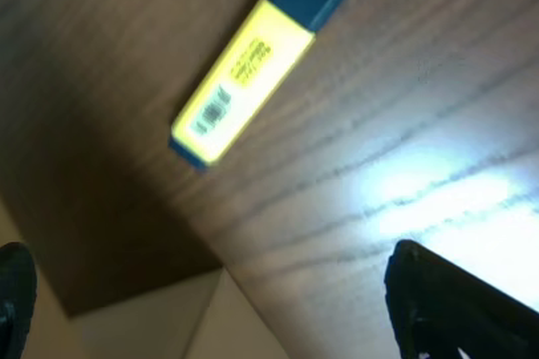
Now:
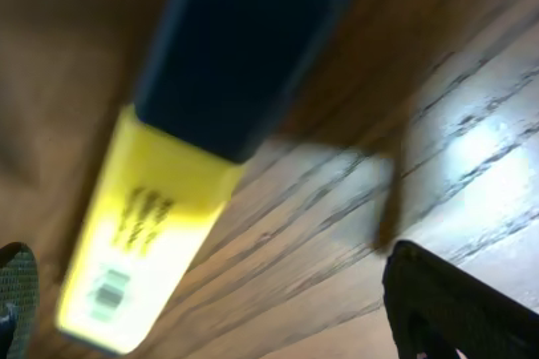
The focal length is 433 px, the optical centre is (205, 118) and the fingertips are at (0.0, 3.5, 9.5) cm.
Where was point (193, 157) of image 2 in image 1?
[289, 24]
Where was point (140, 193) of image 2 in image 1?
[254, 42]
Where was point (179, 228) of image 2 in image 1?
[269, 67]
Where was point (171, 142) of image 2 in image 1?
[281, 14]
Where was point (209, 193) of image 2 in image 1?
[291, 47]
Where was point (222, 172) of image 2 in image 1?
[301, 35]
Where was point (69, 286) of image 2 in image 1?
[193, 102]
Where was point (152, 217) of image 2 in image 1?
[255, 58]
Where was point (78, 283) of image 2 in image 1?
[199, 100]
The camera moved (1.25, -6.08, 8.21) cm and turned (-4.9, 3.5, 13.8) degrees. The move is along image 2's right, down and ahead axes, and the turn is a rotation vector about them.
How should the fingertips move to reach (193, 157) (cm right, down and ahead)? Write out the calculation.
In image 1: (289, 24)
Lens distortion: small
With the camera's turn undone = (289, 24) rotated by (4.9, -3.5, -13.8) degrees = (234, -29)
Disparity in y = -29 - 157 = -186 px
Pixels from centre = -29 - 118 = -147 px
Depth = (focal length · move down - pixels from centre · move ahead) / disparity = (433 · (-6.08) - (-147) · 8.21) / (-186) = (-2632.64 - (-1206.87)) / (-186) = -1425.77 / (-186) = 7.7 cm
Right of the camera = (x - centre x) · depth / focal length = (193 - 205) · 7.7 / 433 = -0.2 cm
Down from the camera = (y - centre y) · depth / focal length = (157 - 118) · 7.7 / 433 = 0.7 cm
From the fingertips = (right, down, depth) - fingertips = (-0.2, 0.7, 7.7) - (0.0, 3.5, 9.5) = (-0.2, -2.8, -1.8) cm
If I closed now, would that point be between the fingertips? no
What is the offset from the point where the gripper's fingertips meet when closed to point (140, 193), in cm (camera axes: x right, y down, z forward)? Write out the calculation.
In image 1: (254, 42)
Lens distortion: small
With the camera's turn undone = (254, 42) rotated by (4.9, -3.5, -13.8) degrees = (204, -3)
Disparity in y = -3 - 193 = -196 px
Pixels from centre = -3 - 118 = -121 px
Depth = (focal length · move down - pixels from centre · move ahead) / disparity = (433 · (-6.08) - (-121) · 8.21) / (-196) = (-2632.64 - (-993.41)) / (-196) = -1639.23 / (-196) = 8.4 cm
Right of the camera = (x - centre x) · depth / focal length = (140 - 205) · 8.4 / 433 = -1.3 cm
Down from the camera = (y - centre y) · depth / focal length = (193 - 118) · 8.4 / 433 = 1.5 cm
From the fingertips = (right, down, depth) - fingertips = (-1.3, 1.5, 8.4) - (0.0, 3.5, 9.5) = (-1.3, -2.0, -1.1) cm
If I closed now, would that point be between the fingertips? no
